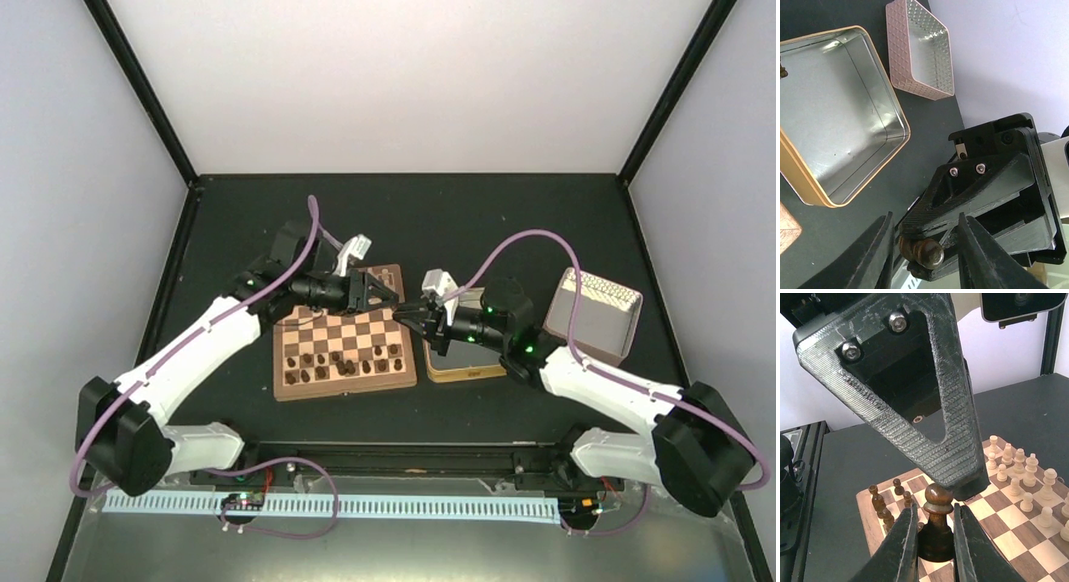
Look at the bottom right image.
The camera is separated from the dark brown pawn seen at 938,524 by 0.088 m.
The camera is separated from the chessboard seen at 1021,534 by 0.288 m.
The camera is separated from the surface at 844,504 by 0.407 m.
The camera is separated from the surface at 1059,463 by 0.408 m.
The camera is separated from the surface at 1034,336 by 0.719 m.
